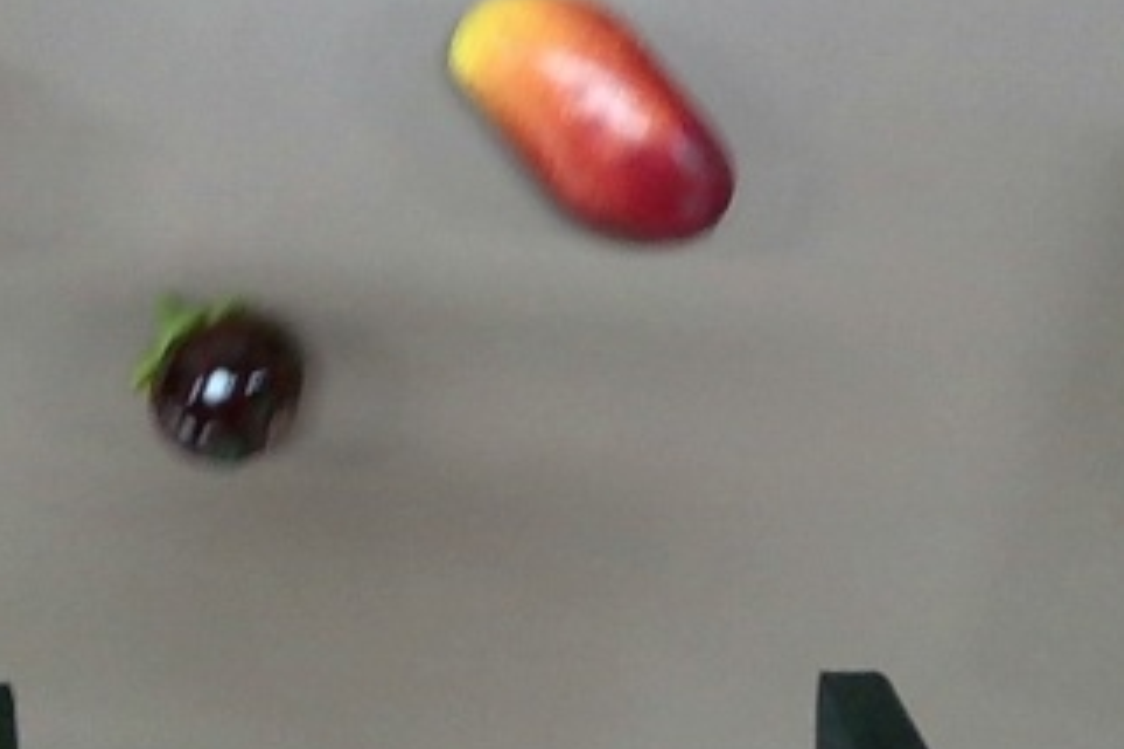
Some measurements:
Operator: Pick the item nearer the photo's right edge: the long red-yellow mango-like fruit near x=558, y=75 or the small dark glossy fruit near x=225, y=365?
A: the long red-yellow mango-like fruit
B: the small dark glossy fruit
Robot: A
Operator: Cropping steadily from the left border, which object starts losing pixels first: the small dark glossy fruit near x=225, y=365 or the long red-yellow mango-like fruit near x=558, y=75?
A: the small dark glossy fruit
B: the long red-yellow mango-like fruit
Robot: A
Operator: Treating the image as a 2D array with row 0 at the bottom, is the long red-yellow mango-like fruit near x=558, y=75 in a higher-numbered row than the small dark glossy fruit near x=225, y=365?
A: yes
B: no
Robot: A
